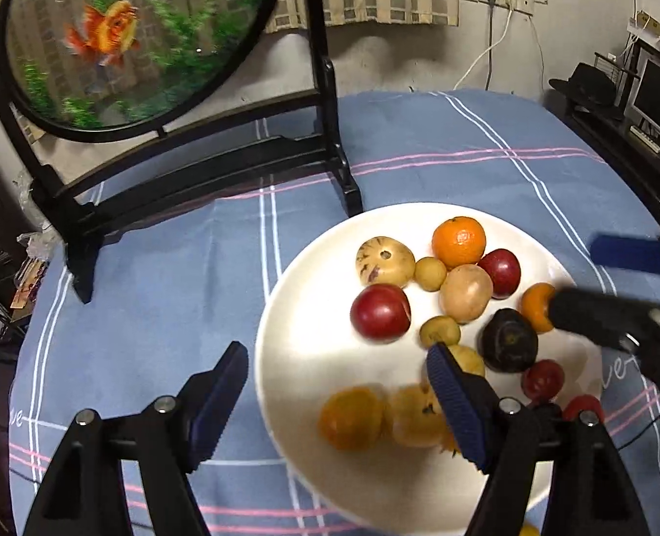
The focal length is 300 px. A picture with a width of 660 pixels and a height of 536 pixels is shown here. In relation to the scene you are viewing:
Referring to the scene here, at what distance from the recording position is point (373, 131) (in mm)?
371

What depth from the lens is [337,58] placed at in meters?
0.756

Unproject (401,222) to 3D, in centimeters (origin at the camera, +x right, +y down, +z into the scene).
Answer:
(6.1, -3.9, 24.9)

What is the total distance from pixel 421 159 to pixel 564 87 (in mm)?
997

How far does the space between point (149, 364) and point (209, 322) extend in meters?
0.069

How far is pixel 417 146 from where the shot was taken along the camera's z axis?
339 millimetres

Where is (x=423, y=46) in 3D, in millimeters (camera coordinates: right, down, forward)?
(294, -706, 728)

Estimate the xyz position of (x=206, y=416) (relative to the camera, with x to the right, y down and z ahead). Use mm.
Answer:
(-36, 43, 73)

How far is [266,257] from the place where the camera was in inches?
10.86

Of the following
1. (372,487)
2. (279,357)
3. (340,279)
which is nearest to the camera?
(372,487)

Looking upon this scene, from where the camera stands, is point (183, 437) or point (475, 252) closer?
point (183, 437)

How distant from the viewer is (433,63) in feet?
2.558

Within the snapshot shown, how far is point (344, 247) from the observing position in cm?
24.0

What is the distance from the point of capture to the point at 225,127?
25.9cm

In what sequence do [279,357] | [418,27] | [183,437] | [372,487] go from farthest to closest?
[418,27], [279,357], [372,487], [183,437]

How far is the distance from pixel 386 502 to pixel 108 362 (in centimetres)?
26.3

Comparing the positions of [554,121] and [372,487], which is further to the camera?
[554,121]

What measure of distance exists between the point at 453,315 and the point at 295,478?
0.509 feet

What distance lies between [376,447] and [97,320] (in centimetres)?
29.9

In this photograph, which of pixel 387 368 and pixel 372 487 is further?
pixel 387 368

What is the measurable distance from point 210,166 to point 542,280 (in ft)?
1.123

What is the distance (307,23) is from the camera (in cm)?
20.2

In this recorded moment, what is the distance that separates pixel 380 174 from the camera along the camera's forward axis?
320 mm
